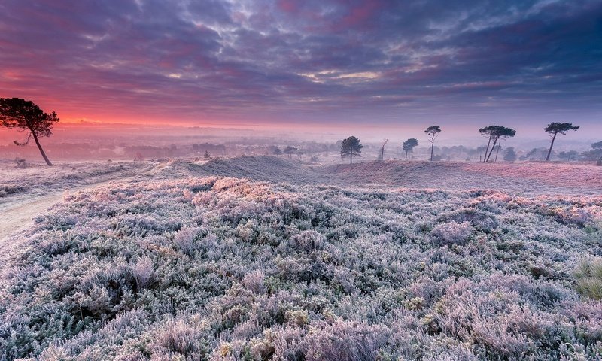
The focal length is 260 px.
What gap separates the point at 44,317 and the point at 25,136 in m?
61.9

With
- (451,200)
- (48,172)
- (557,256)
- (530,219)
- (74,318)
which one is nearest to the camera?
(74,318)

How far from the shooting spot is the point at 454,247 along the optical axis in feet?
26.6

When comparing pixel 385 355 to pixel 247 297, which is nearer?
pixel 385 355

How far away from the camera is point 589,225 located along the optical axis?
1055 cm

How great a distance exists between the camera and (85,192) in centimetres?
1505

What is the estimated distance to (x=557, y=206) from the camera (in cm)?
1413

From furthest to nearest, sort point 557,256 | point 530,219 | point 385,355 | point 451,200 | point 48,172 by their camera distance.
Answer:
point 48,172
point 451,200
point 530,219
point 557,256
point 385,355

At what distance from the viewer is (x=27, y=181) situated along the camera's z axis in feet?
81.9

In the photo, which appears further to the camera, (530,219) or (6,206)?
(6,206)

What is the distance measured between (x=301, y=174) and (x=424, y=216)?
5446 centimetres

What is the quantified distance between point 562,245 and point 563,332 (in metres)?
7.26

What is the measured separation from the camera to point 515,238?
8805mm

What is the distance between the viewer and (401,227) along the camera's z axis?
9773 millimetres

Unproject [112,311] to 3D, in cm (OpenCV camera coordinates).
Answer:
(-341, 238, 477)

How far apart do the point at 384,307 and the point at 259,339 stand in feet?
8.46

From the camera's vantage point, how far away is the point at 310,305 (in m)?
4.91

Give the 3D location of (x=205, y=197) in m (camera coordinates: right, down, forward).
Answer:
(-4.60, 0.81, 12.62)

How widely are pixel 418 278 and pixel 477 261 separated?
7.81 ft

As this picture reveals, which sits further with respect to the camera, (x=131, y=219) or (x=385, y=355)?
(x=131, y=219)

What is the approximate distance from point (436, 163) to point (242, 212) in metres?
66.9

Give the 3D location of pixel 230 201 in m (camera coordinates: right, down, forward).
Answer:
(-2.97, 0.90, 11.11)

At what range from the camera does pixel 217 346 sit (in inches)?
148
